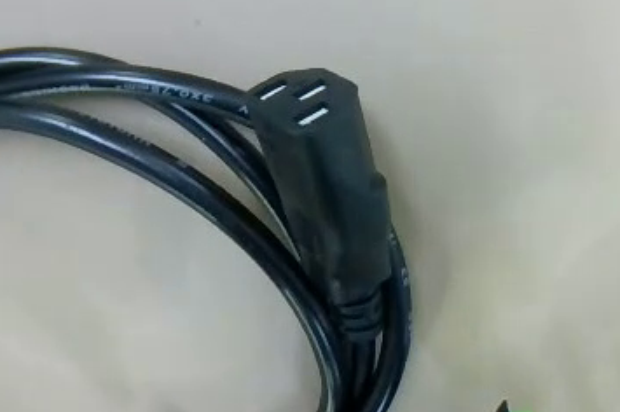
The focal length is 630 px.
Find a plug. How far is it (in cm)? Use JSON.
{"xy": [308, 121], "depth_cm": 10.5}
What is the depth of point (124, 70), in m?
0.127
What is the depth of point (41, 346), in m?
0.161
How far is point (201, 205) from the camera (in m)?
0.130
